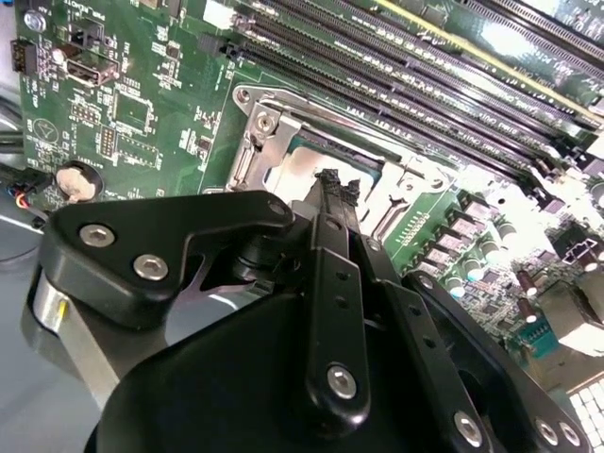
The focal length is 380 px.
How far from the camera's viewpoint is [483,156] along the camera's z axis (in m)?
0.157

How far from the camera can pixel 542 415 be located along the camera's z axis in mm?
81

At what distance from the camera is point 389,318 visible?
0.090 m

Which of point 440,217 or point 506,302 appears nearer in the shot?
point 440,217

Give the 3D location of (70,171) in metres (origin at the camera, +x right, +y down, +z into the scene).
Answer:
(-0.114, -0.026, 0.184)

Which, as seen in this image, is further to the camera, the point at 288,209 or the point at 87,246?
the point at 288,209

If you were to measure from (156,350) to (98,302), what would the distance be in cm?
1.4

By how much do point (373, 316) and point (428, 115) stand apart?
0.093m

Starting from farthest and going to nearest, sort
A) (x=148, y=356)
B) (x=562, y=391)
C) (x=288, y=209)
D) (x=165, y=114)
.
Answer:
(x=562, y=391) → (x=165, y=114) → (x=288, y=209) → (x=148, y=356)

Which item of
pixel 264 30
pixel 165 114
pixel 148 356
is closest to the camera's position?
pixel 148 356

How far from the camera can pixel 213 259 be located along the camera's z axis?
0.099 meters

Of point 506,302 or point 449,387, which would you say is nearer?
point 449,387

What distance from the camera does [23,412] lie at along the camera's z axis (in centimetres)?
15.2

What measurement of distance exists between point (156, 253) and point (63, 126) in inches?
5.58

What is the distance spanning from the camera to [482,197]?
173 millimetres

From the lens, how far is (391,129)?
0.514 ft

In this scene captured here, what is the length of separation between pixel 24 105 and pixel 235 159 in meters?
0.103

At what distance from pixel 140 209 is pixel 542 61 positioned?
0.146 meters

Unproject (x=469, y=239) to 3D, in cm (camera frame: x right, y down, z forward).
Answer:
(8.4, 0.7, 18.6)

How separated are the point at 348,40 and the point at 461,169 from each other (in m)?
0.075

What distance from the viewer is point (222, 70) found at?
0.152 meters

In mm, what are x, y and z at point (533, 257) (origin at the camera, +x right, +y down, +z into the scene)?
(119, 17, 190)

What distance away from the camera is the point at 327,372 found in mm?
63
